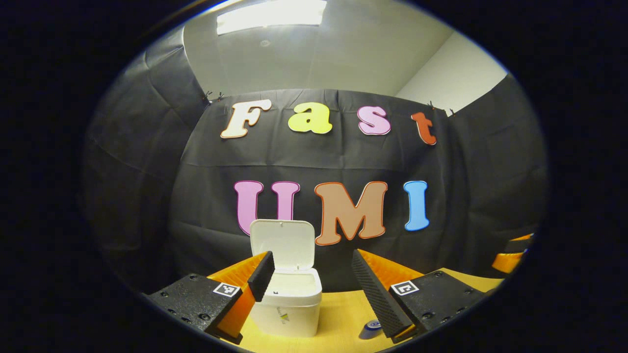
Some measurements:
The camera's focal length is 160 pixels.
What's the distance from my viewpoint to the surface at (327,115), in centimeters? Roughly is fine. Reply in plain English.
Looking through the camera, the surface at (327,115) is about 76 cm away.
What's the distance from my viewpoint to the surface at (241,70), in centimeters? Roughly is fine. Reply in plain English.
The surface at (241,70) sits 142 cm from the camera.
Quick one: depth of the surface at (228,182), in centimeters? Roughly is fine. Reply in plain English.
The camera is separated from the surface at (228,182) by 65 cm.
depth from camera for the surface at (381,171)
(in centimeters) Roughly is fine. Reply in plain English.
The camera is separated from the surface at (381,171) by 66 cm.
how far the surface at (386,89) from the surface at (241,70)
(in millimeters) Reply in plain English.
Measured in 3D, the distance from the surface at (386,89) to the surface at (241,70) is 2051 mm.
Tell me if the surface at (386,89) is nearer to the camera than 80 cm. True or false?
false
